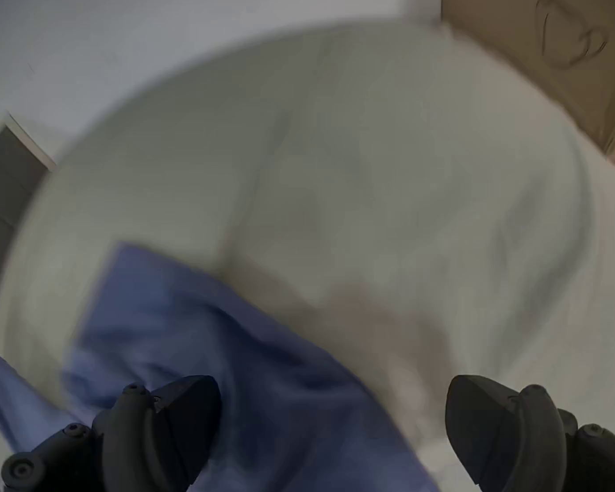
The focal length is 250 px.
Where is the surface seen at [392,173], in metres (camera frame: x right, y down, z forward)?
(0.049, -0.043, 0.139)

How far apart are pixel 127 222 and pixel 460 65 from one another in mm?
369

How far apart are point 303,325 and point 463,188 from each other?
11.7 cm

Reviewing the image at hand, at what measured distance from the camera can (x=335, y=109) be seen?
18.1 centimetres

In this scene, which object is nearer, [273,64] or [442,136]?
[442,136]

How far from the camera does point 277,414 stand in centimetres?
7.3

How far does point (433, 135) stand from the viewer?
0.493ft

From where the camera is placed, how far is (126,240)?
16.1cm

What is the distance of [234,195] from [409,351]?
132 mm

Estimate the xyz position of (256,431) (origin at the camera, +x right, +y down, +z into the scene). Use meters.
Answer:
(-0.019, 0.063, 0.070)

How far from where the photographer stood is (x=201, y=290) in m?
0.12

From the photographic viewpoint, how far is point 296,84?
21.6cm

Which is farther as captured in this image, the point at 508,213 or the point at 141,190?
the point at 141,190

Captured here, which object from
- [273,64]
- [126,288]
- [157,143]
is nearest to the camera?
[126,288]

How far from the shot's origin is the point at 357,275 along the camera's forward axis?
0.11 meters

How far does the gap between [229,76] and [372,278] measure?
30.5cm

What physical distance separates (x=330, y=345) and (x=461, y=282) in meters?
0.07

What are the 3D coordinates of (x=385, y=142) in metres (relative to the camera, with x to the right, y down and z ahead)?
(0.050, -0.070, 0.153)

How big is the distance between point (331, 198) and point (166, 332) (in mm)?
117

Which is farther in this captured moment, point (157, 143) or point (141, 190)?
point (157, 143)

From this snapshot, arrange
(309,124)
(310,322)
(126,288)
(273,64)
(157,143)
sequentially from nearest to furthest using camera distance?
(310,322), (126,288), (309,124), (157,143), (273,64)

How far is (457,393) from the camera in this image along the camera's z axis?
56mm

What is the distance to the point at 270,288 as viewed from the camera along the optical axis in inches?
4.65
